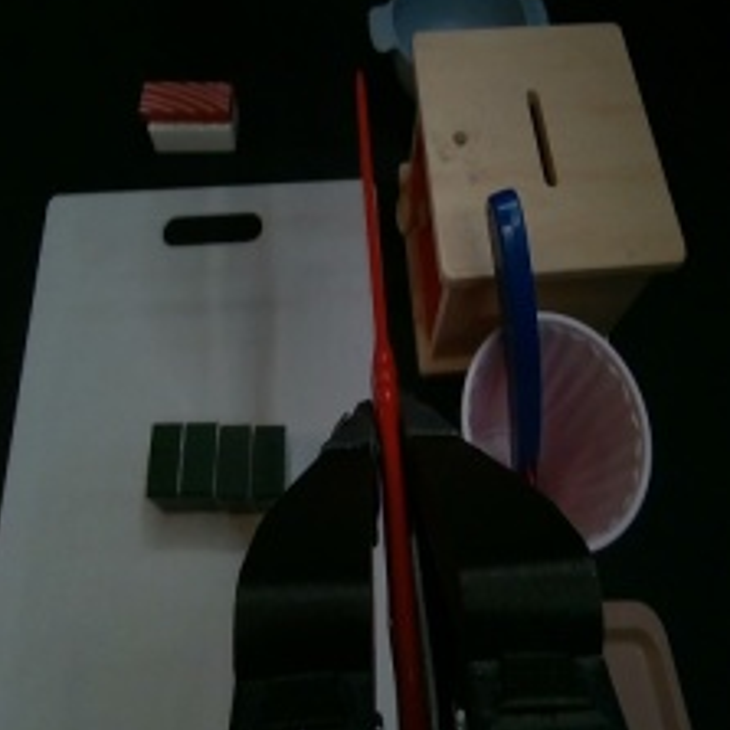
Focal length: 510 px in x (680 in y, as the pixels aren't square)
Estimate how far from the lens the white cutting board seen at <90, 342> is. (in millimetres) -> 375 millimetres
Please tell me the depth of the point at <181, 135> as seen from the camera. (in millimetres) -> 428 millimetres
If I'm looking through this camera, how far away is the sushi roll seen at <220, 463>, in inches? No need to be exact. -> 13 inches
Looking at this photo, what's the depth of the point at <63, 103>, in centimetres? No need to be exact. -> 45 centimetres
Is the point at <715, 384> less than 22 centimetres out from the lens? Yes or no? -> No
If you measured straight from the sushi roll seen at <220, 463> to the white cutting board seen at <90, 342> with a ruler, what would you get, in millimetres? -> 138 millimetres
